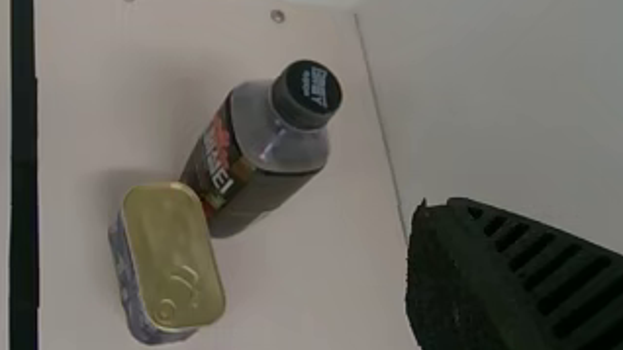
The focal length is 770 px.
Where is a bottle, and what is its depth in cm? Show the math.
Pixel: (261, 149)
Edges: (231, 90), (296, 190)
Size in pixels = √((296 - 231)² + (190 - 90)²) = 119 px
True size ≈ 7.6 cm
Distance from the camera = focal length × true size / size in pixels = 770 × 7.6 / 119 = 49.2 cm
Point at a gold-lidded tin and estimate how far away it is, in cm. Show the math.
Pixel: (159, 237)
Edges: (145, 185), (183, 338)
Size in pixels = √((183 - 145)² + (338 - 185)²) = 158 px
True size ≈ 10.5 cm
Distance from the camera = focal length × true size / size in pixels = 770 × 10.5 / 158 = 51.2 cm
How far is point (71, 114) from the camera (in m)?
0.579
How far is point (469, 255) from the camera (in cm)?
9.7
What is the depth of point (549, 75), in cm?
51.5
